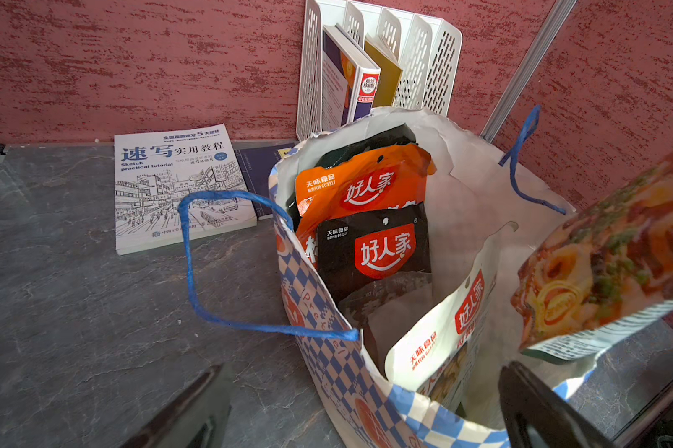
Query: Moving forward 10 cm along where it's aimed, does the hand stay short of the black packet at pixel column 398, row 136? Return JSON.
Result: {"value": true}
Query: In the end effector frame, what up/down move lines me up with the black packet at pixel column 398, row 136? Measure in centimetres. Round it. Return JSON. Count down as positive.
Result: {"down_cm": -2}
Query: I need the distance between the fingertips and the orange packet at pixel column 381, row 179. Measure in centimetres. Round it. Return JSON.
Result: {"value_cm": 23}
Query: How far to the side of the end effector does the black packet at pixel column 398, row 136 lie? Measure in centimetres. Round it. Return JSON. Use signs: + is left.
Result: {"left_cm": -4}
